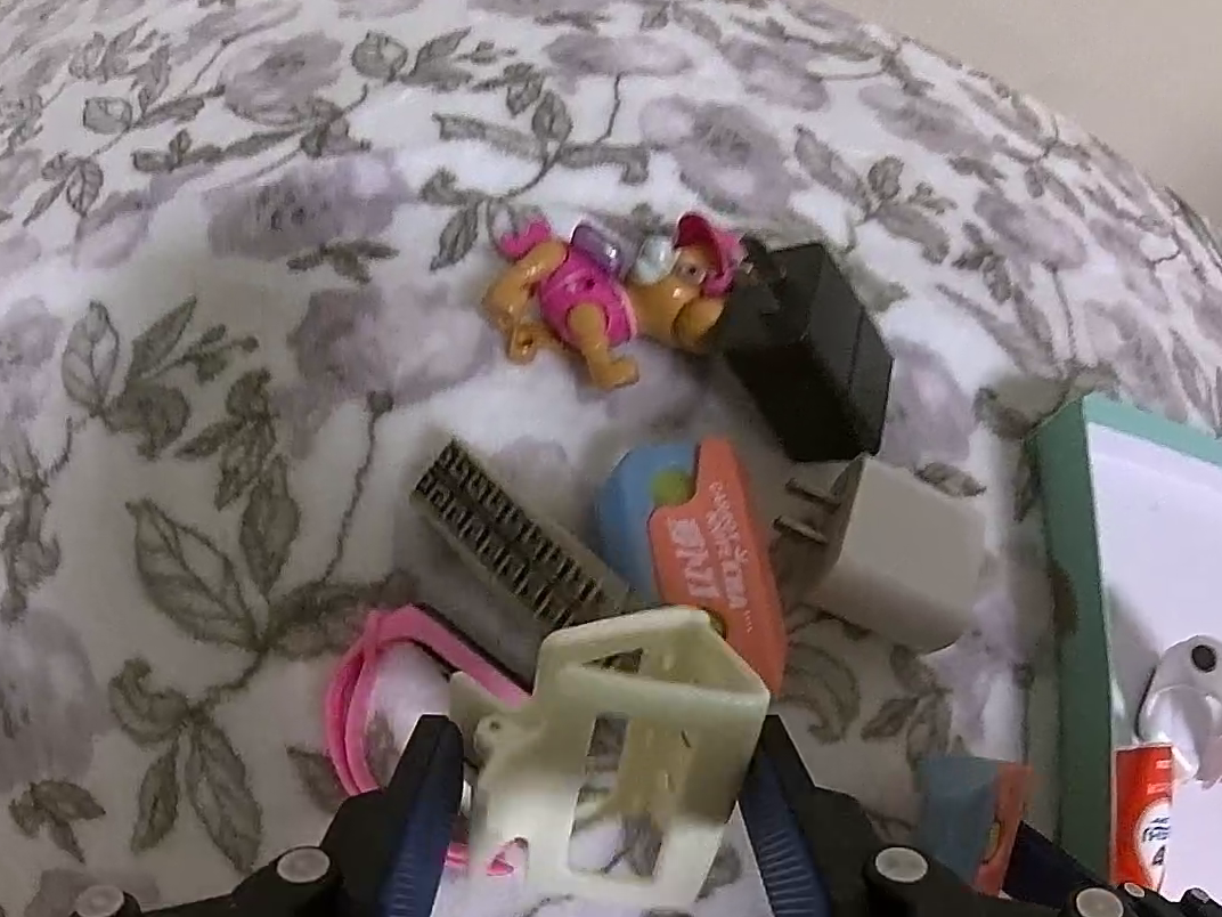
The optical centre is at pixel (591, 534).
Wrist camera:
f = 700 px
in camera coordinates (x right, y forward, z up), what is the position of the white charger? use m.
[0.073, 0.167, 0.001]
